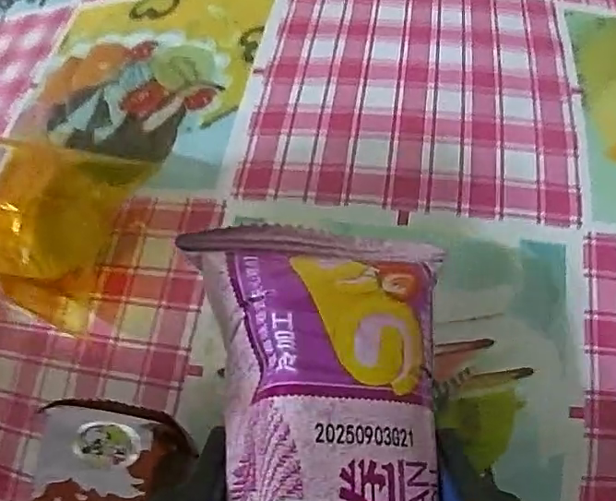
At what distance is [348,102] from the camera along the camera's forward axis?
21.2 centimetres

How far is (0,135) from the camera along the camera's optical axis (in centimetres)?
23.8

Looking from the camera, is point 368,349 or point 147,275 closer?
point 368,349

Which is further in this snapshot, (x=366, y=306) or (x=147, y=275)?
(x=147, y=275)

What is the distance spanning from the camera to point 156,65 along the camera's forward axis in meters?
0.24

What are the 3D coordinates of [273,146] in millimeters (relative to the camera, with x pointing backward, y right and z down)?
(-207, -13, -38)

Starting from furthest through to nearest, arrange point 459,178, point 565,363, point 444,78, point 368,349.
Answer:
1. point 444,78
2. point 459,178
3. point 565,363
4. point 368,349

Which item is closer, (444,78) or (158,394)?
(158,394)

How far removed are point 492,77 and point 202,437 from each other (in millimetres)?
169

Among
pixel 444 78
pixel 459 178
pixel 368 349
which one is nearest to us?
pixel 368 349

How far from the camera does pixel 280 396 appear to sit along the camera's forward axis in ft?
0.31

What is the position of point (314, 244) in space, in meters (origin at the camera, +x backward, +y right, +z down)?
(-0.110, 0.001, -0.001)

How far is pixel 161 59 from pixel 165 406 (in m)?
0.15

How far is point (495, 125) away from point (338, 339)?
0.432 ft

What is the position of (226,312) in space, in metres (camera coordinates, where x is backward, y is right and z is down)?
(-0.108, -0.016, 0.012)

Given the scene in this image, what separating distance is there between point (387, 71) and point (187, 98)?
82 mm

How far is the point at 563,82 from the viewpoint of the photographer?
203mm

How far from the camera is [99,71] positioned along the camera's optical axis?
0.24m

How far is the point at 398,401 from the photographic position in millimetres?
97

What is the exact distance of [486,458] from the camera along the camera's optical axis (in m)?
0.15

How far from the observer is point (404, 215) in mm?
187

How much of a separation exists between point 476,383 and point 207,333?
8.5cm
